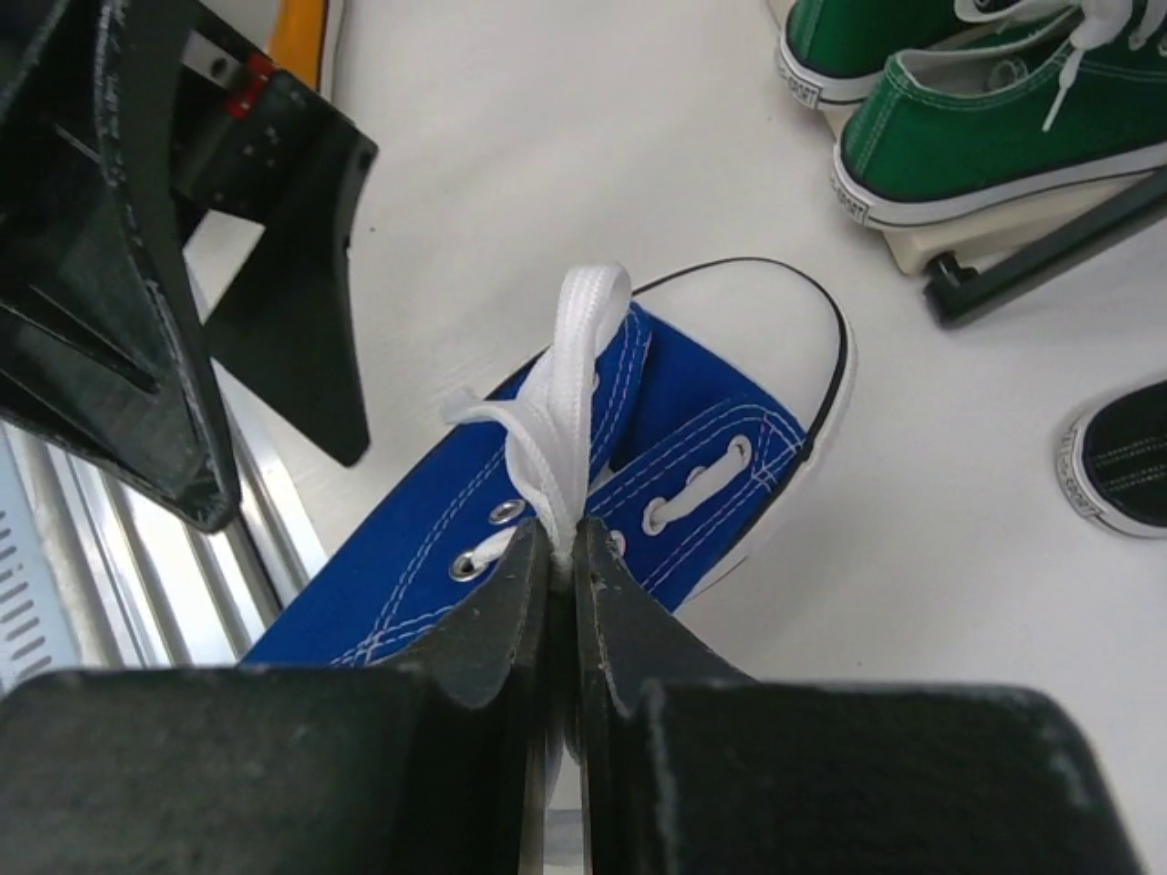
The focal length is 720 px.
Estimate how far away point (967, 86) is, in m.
0.309
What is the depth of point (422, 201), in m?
0.421
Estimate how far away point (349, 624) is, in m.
0.152
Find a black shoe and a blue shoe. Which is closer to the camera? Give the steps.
Black shoe: pixel (1113, 454), depth ≈ 29.9 cm
Blue shoe: pixel (633, 427), depth ≈ 17.7 cm
Compare the depths: 17.7 < 29.9
Closer to the camera: blue shoe
